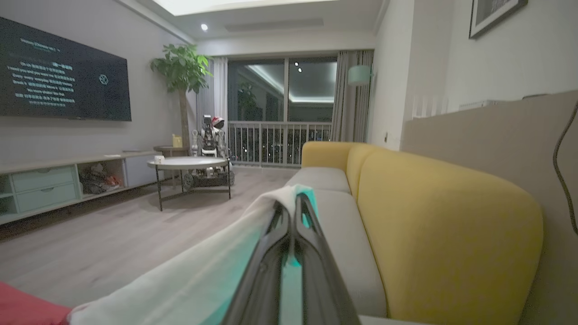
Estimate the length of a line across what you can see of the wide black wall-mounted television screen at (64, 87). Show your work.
Actual span ~ 66.0 cm
Opposite edges: (63, 118), (67, 39)
Span in pixels = sqrt((67 - 63)**2 + (118 - 39)**2) = 79 px
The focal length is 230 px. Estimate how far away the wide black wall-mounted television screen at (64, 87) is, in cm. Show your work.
Depth = focal length * actual span / span in pixels = 230 * 66.0 / 79 = 192.2 cm
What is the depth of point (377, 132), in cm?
242.6
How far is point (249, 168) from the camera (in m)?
3.765
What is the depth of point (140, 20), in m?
2.492
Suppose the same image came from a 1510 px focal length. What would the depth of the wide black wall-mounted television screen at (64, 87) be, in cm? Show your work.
Depth = focal length * actual span / span in pixels = 1510 * 66.0 / 79 = 1261.5 cm
